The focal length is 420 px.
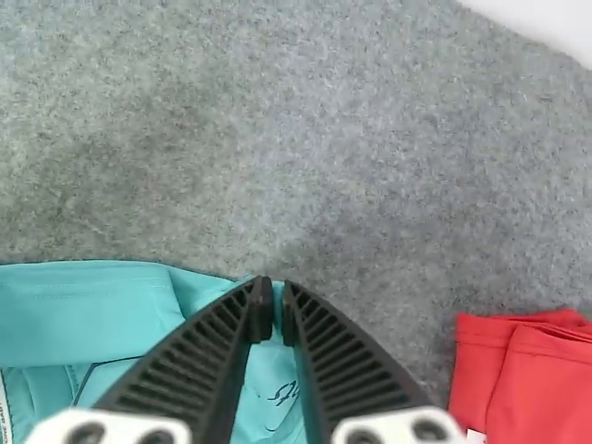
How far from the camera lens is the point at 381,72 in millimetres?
298

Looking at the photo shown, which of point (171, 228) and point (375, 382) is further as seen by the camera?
point (171, 228)

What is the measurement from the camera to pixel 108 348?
237mm

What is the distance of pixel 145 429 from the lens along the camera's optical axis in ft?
0.24

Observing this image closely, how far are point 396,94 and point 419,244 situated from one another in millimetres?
108

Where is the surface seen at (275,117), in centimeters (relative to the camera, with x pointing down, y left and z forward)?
(-7.1, 2.0, 28.5)

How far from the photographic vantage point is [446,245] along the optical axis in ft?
0.96

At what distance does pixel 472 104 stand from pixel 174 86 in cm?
21.0

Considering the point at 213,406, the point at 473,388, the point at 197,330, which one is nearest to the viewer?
the point at 213,406

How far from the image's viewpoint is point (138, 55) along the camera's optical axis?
0.28 meters

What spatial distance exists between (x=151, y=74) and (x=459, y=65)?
217 millimetres

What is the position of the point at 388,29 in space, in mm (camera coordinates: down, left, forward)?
(-139, -60, 301)

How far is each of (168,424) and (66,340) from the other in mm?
199

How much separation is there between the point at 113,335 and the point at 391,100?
0.24 meters

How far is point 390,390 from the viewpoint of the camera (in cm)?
8.8

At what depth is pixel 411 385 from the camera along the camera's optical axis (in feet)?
0.29

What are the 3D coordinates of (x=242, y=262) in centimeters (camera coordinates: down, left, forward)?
(2.6, 4.1, 27.4)

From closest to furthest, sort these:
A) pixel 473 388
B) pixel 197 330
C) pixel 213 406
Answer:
pixel 213 406 < pixel 197 330 < pixel 473 388

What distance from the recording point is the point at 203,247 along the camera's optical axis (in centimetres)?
27.1

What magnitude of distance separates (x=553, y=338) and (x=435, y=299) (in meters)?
0.07

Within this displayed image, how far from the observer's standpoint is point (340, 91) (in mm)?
293

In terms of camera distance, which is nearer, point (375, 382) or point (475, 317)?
point (375, 382)

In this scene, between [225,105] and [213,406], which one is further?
[225,105]
